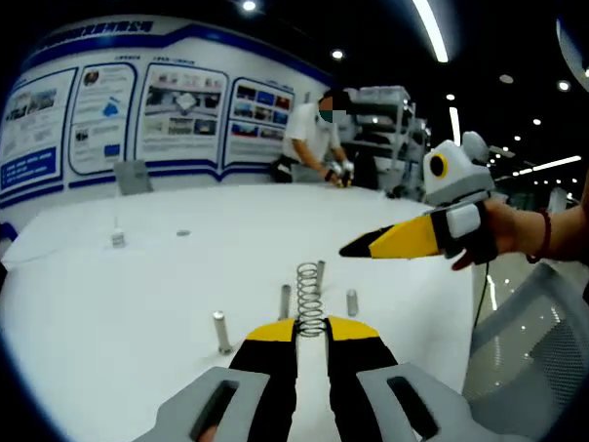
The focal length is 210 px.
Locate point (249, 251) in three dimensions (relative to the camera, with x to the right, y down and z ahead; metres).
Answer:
(-0.096, 0.064, 0.429)

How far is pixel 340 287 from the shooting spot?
333 mm

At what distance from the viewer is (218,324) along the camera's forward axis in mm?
169

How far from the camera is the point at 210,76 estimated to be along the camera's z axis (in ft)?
5.557

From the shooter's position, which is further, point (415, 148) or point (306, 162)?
point (415, 148)

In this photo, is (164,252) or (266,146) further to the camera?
(266,146)

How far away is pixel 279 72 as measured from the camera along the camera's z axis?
2238mm

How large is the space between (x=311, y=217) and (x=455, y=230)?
0.609 metres

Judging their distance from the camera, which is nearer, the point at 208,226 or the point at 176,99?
the point at 208,226

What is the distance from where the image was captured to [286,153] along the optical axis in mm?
1588

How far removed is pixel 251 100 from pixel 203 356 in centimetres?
258.1

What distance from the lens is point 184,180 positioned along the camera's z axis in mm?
1978

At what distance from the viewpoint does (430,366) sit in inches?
6.43

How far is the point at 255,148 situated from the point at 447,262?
2.428 metres

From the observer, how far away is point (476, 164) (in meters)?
0.147

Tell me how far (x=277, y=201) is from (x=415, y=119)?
128.39 inches

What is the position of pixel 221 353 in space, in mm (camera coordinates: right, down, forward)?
(-82, 144, 183)
